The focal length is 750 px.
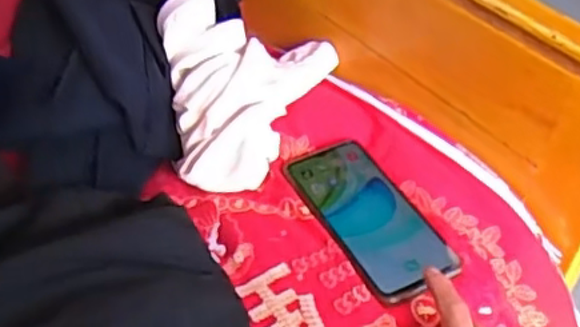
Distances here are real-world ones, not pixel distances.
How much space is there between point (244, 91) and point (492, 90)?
211 millimetres

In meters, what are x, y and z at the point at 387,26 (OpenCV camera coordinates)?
(0.086, -0.121, 0.665)

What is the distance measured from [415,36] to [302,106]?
124 mm

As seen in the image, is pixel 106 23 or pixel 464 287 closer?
pixel 464 287

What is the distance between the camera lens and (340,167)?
0.639 m

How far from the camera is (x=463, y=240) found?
0.589m

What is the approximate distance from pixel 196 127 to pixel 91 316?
23.1 centimetres

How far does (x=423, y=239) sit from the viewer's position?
0.586 metres

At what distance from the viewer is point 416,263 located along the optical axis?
57.0 centimetres

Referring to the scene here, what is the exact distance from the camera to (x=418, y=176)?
630 millimetres

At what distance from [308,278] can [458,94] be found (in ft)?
0.665

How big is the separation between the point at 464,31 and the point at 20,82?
376mm

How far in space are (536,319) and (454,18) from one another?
0.239m

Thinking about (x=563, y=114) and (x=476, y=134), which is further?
(x=476, y=134)

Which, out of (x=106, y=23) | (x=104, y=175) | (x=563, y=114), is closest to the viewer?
(x=563, y=114)

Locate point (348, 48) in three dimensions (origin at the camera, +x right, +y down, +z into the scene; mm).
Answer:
(56, -109, 712)

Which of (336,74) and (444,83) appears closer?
(444,83)

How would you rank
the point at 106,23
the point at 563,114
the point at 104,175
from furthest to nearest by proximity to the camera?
the point at 106,23, the point at 104,175, the point at 563,114

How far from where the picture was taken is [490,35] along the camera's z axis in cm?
57.3

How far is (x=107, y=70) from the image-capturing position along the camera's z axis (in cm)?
64.8

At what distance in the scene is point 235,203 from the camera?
24.62 inches

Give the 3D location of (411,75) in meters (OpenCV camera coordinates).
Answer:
(0.107, -0.078, 0.666)

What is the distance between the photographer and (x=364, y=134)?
669 millimetres
